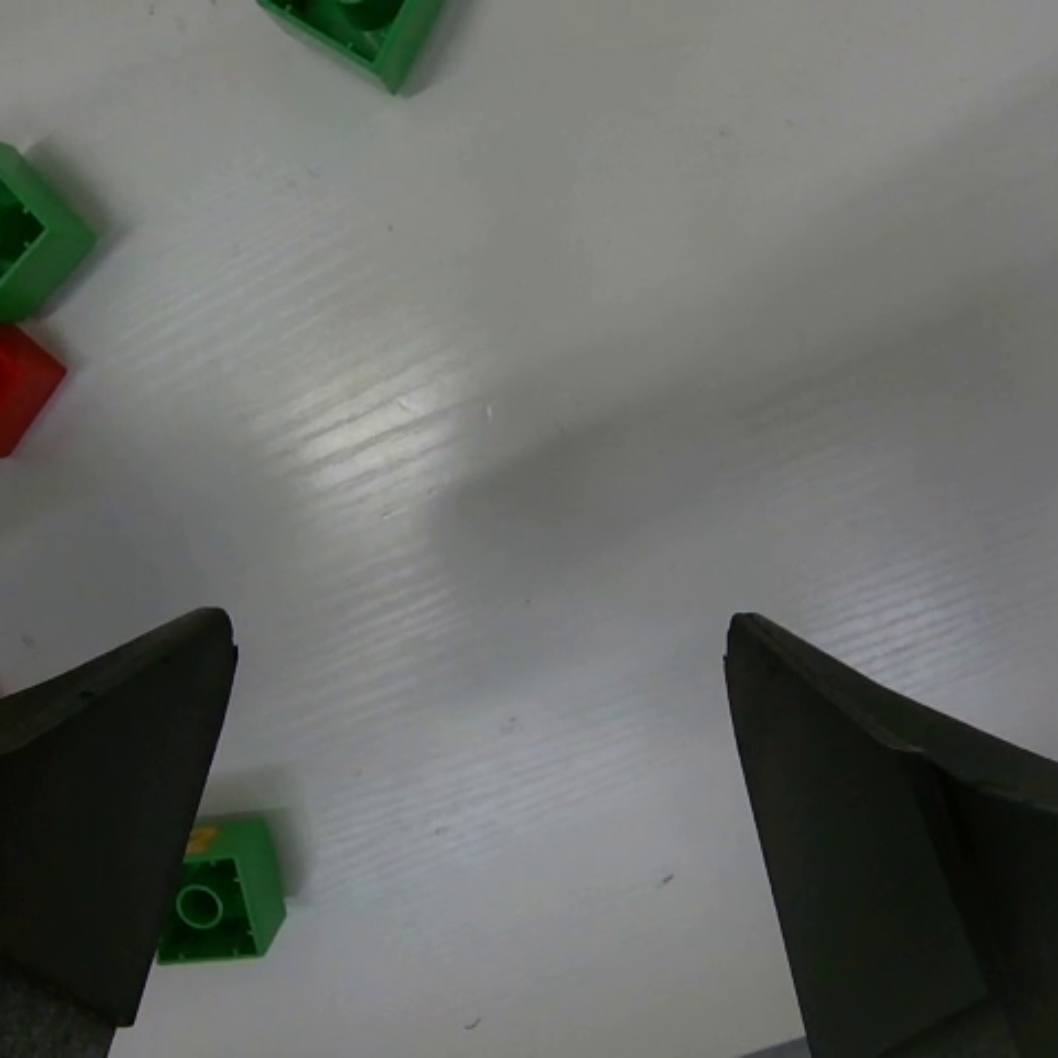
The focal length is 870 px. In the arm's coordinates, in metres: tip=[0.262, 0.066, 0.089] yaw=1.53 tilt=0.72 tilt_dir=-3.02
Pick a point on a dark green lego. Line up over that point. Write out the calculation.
Dark green lego: at (228, 915)
Where the gripper would land: (532, 545)
Error right in the picture ≈ -0.081 m
Error up in the picture ≈ -0.102 m
Picture right, in the arm's axes = (cos(yaw), sin(yaw)) = (cos(1.53), sin(1.53)) = (0.041, 0.999)
Picture up, in the arm's axes = (-sin(yaw), cos(yaw)) = (-0.999, 0.041)
Move = error right × picture right + error up × picture up = -0.081 × (0.041, 0.999) + (-0.102) × (-0.999, 0.041) = (0.099, -0.085) m
Target = tip + move = (0.262, 0.066) + (0.099, -0.085) = (0.361, -0.019) m
Distance to move = √(0.099² + (-0.085)²) = 0.130 m
Lined up before moving (within 0.02 m)? 0.130 ≥ 0.02, so no
